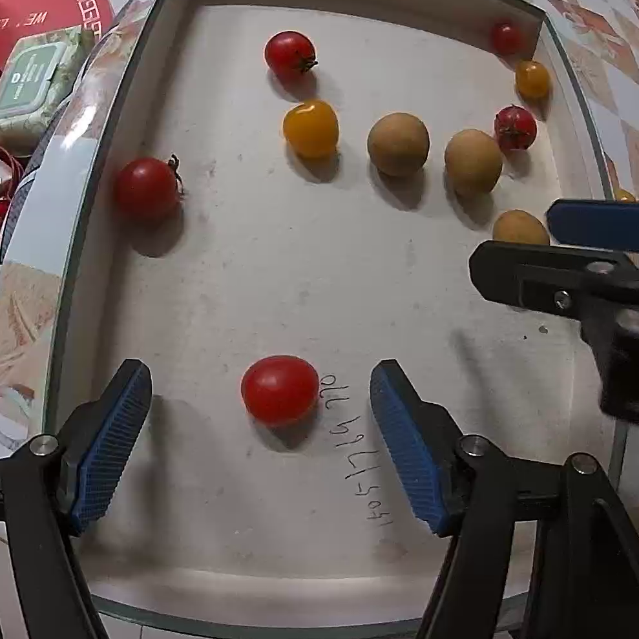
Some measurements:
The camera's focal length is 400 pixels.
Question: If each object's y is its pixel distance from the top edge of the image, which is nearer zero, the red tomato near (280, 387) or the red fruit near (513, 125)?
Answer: The red fruit.

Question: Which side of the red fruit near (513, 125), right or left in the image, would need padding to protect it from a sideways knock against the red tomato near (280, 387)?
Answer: Left.

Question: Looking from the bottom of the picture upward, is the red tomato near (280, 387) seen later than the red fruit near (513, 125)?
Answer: No.

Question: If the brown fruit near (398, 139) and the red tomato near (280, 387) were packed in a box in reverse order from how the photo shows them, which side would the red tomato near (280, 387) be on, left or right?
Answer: Right.

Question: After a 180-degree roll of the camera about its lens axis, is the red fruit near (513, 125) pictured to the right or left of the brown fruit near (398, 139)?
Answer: Left.

